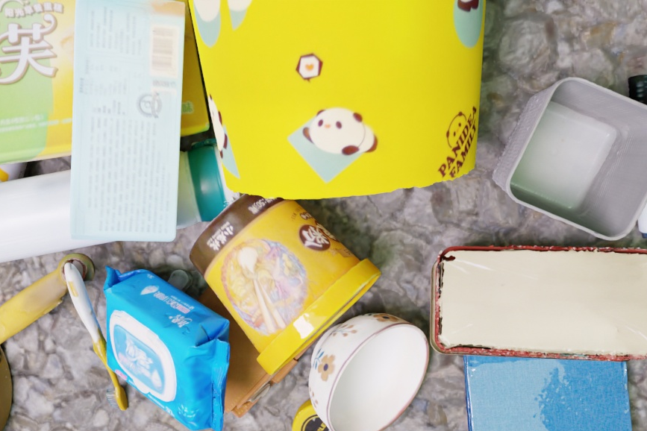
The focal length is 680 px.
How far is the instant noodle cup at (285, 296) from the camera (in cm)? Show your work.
Endpoints: (221, 213), (328, 326)
Real size: about 12.4 cm
Size in the image = sqrt((328 - 221)^2 + (326 - 213)^2) = 156 px
Depth = focal length * real size / size in the image = 680 * 12.4 / 156 = 54.1 cm
